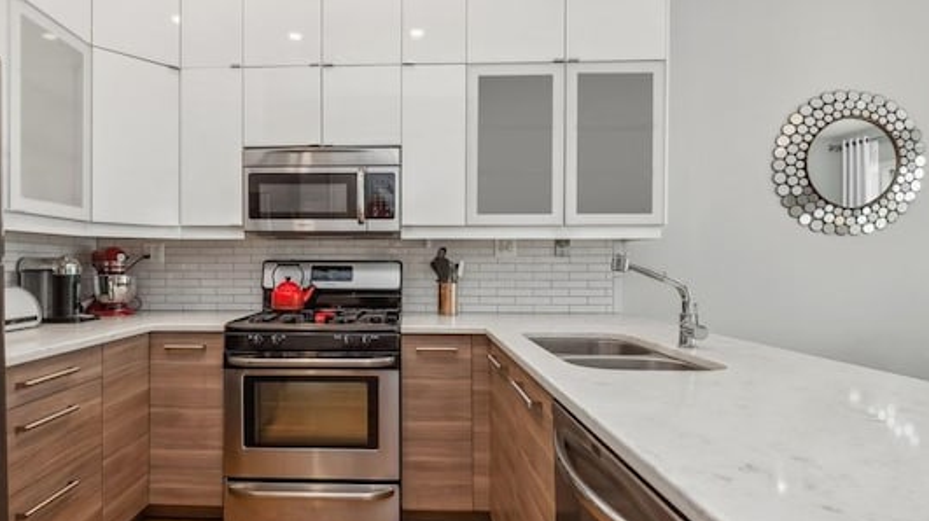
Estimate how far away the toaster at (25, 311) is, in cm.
217.8
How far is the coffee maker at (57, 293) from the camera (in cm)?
246.3
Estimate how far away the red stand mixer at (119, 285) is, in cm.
272.3
